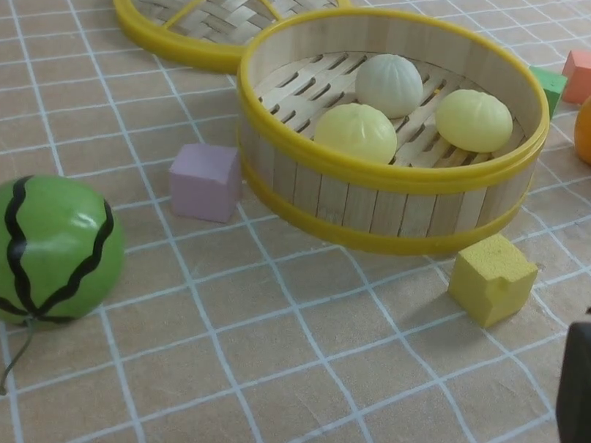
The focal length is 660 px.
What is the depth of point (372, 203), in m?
0.41
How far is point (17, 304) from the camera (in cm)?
31.2
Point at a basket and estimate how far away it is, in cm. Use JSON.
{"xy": [422, 205], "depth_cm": 41.0}
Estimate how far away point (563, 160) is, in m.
0.55
